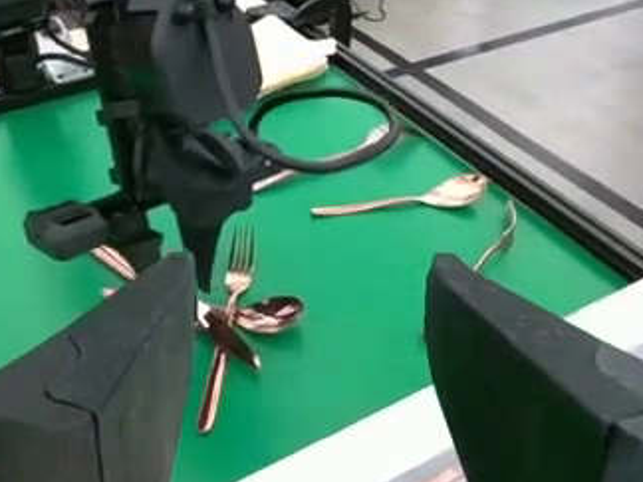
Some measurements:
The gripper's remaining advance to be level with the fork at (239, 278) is 35.6 cm.
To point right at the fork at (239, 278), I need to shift 2.0 cm to the left and 21.3 cm down.
